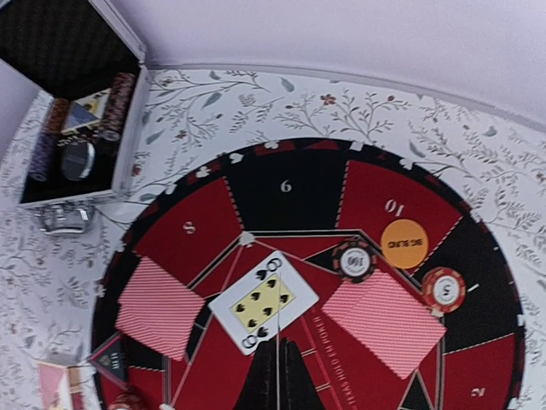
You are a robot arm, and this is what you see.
To pick up the face-up white card, how wide is it across, in mm? Tell me briefly.
For the face-up white card, the width is 62 millimeters.
How far away from the viewer does the face-up white card sit, in mm? Tell me briefly.
Relative to the camera, the face-up white card sits at a depth of 267 millimeters.
